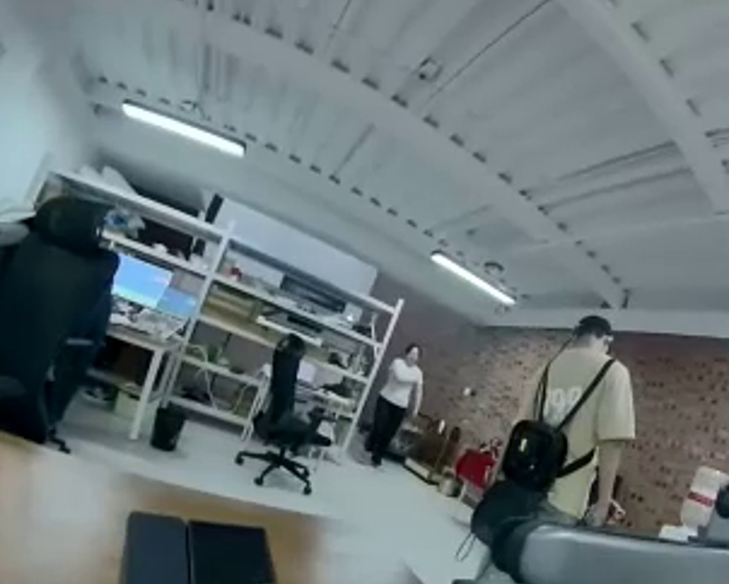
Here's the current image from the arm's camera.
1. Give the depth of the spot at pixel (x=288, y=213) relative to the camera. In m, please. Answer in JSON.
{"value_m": 4.249}
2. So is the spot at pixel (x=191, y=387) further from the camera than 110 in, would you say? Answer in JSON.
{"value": true}
